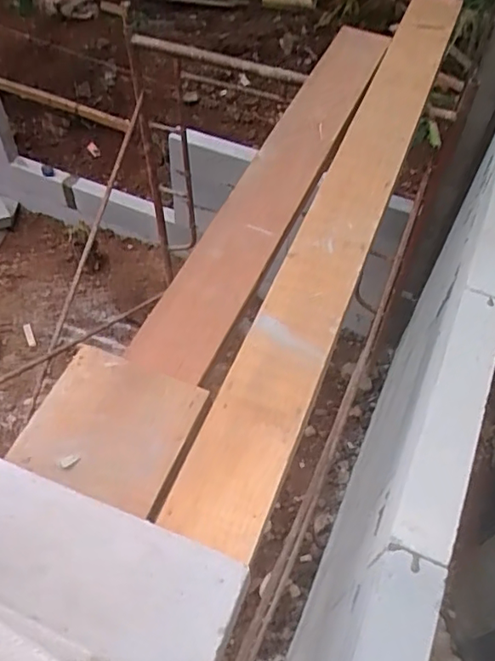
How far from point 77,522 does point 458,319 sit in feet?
3.221

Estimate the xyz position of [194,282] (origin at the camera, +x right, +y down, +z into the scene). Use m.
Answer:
(-0.133, -0.121, 1.456)

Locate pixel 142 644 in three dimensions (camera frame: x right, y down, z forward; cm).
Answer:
(-15.2, 45.3, 84.4)

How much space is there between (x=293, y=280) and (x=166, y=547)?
0.725 metres

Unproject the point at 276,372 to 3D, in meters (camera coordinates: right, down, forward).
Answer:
(0.063, 0.090, 1.257)

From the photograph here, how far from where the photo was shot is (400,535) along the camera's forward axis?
3.389 feet

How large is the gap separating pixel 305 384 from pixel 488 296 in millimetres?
522

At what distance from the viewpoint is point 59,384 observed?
4.190ft

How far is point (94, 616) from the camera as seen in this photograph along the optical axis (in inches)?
33.96

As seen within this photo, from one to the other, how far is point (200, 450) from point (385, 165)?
3.405ft

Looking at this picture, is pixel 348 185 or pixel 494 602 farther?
pixel 494 602

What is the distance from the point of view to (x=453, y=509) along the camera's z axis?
1.067 meters

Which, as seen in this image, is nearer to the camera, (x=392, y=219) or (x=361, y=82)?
(x=361, y=82)

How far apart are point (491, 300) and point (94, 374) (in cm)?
93.9

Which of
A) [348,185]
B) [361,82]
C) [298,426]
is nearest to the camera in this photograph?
[298,426]

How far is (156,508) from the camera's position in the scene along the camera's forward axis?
1098 mm

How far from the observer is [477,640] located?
98.76 inches

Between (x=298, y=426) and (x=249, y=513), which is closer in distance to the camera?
(x=249, y=513)

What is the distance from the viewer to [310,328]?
4.437ft

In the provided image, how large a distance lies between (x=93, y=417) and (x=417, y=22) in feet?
6.492

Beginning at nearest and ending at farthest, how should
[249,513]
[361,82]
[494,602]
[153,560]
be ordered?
[153,560] → [249,513] → [361,82] → [494,602]

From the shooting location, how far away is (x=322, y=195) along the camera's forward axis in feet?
5.563

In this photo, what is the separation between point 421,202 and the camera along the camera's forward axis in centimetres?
243.2
